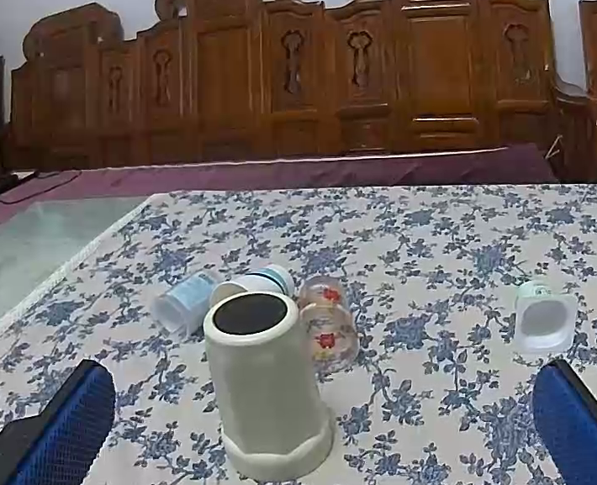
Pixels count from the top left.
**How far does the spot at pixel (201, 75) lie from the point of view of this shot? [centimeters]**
170.7 centimeters

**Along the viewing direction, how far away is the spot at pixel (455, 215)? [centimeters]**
80.2 centimeters

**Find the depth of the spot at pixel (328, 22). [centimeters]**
154.2 centimeters

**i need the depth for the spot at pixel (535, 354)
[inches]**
18.6 inches

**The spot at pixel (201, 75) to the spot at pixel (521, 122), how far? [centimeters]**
106.9 centimeters

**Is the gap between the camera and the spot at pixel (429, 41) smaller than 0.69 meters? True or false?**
False

